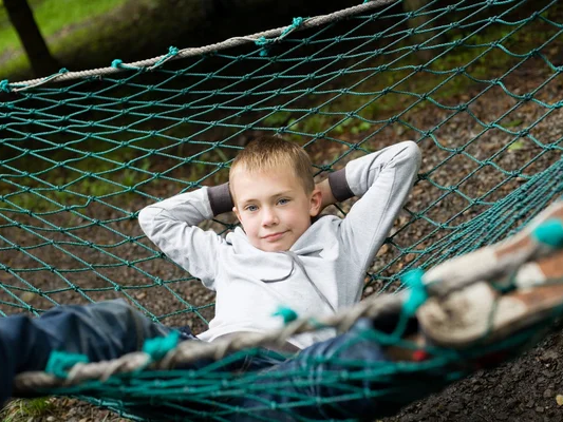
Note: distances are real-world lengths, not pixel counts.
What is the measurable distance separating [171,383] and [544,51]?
2.71m

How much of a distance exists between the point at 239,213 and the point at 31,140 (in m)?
2.68

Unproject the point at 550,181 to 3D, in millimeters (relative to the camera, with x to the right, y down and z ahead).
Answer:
(553, -60, 1400)

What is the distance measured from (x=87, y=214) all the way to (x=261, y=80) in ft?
4.45

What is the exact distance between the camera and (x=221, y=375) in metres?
1.11

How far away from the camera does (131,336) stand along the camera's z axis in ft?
4.12

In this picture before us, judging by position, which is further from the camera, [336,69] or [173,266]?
[336,69]

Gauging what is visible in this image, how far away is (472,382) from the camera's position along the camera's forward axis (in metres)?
1.81

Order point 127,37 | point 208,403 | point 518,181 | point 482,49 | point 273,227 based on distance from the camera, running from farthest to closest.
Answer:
1. point 127,37
2. point 482,49
3. point 518,181
4. point 273,227
5. point 208,403

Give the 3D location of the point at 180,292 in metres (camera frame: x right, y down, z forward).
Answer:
(-0.37, 0.30, 2.53)

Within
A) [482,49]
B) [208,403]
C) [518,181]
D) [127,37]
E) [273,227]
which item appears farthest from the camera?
[127,37]

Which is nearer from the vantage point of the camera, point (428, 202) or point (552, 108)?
point (552, 108)

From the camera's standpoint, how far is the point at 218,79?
4.07 metres

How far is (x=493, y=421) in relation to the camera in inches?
66.9

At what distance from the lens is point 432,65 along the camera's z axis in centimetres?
338

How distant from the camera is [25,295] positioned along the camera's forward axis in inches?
108

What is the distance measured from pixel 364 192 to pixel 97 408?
1043 millimetres

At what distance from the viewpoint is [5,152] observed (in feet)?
12.6

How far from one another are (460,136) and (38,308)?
1808 mm

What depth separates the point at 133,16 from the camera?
213 inches

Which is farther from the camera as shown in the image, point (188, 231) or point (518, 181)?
point (518, 181)

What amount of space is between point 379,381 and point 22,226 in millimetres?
1334

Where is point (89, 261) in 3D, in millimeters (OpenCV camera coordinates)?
(-793, 207, 2826)
